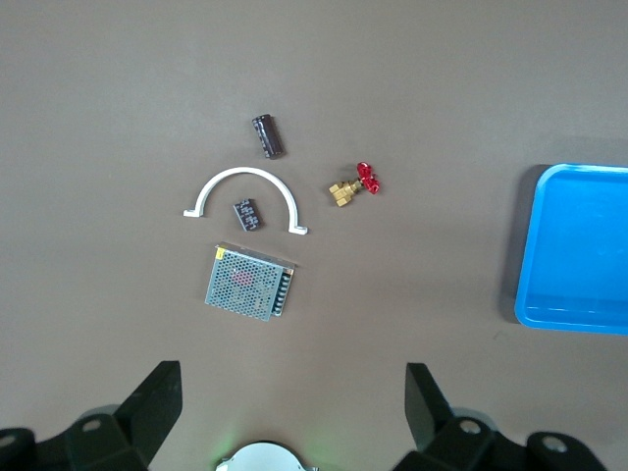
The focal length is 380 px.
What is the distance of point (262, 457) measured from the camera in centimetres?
69.2

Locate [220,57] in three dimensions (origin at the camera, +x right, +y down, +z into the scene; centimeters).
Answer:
(-14.9, -28.0, 58.1)

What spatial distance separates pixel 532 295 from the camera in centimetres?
63.0

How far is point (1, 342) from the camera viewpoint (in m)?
0.694

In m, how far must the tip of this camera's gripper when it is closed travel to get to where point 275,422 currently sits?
0.610

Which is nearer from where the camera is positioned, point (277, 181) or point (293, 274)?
point (277, 181)

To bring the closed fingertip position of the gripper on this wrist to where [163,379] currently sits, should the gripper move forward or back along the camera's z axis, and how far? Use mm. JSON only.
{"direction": "back", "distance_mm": 31}

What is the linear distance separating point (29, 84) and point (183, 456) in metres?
0.707

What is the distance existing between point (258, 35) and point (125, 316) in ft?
1.716

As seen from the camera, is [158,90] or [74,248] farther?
[74,248]

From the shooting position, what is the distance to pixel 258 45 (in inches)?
22.66

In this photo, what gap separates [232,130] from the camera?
23.72 inches

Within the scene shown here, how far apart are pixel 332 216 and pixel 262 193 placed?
119 mm

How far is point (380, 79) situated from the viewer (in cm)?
57.8

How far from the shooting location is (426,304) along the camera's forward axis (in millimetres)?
646

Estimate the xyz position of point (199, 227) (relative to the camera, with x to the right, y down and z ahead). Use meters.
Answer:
(-0.197, -0.021, 0.636)

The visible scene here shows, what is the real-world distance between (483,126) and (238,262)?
437 millimetres

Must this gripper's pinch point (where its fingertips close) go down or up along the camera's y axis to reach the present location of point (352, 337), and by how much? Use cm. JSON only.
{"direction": "down", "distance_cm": 10.7}

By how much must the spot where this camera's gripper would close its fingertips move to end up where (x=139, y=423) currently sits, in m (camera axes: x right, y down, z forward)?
(-0.045, -0.005, -0.047)

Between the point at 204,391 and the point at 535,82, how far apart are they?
0.755 m

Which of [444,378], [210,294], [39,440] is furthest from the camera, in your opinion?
[39,440]

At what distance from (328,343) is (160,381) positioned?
557 millimetres

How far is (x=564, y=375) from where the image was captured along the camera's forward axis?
0.660 m

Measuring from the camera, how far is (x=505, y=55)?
0.563 m

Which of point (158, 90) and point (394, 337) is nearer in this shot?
point (158, 90)

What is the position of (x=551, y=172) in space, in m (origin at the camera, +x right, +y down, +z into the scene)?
(0.350, -0.101, 0.562)

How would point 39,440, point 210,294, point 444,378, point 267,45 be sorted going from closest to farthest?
point 267,45
point 210,294
point 444,378
point 39,440
